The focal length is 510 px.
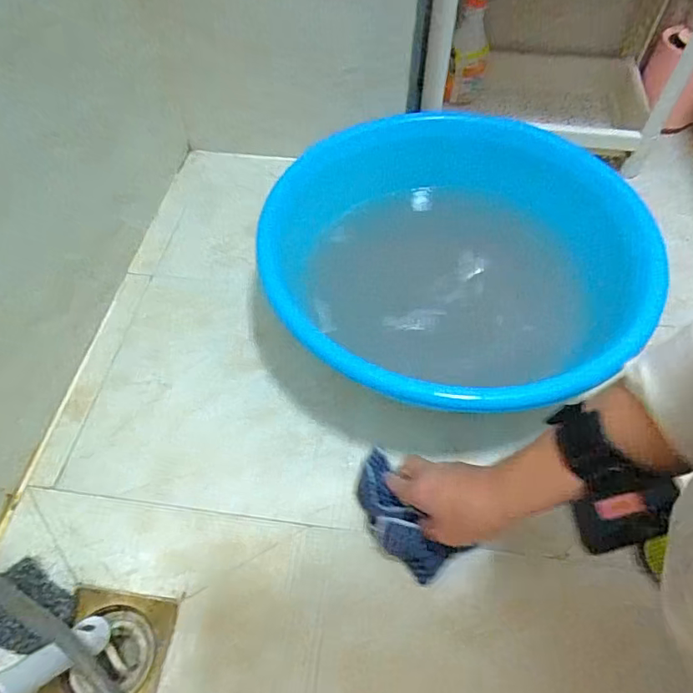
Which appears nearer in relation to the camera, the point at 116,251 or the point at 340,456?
the point at 340,456

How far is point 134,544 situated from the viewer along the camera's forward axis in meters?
0.507

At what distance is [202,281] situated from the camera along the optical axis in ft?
2.304

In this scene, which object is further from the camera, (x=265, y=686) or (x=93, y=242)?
(x=93, y=242)

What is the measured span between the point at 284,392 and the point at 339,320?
0.107 metres

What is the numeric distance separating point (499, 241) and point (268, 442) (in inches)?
13.98

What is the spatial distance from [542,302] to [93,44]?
0.639m

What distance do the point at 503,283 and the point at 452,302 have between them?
62mm

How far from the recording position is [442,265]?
0.628 meters

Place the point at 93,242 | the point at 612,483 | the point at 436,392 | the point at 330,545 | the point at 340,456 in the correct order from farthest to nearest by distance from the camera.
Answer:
the point at 93,242
the point at 340,456
the point at 330,545
the point at 436,392
the point at 612,483

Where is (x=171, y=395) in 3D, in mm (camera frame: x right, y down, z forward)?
(-205, 57, 602)

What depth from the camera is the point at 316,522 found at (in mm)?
518

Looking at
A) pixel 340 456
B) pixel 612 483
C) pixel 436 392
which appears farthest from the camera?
pixel 340 456

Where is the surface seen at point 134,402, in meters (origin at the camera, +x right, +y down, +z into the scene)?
(-0.246, 0.065, 0.596)

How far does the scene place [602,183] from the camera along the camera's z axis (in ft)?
1.857

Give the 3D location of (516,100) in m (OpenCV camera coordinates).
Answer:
(0.310, -0.448, 0.937)

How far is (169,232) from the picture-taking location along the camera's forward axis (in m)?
0.751

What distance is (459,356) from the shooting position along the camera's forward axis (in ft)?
1.866

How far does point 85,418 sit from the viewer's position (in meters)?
0.587

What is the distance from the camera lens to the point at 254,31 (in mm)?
696

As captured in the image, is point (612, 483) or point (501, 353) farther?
point (501, 353)

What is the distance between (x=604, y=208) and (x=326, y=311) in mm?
322

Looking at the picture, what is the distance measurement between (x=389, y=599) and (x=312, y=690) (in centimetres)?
9.8
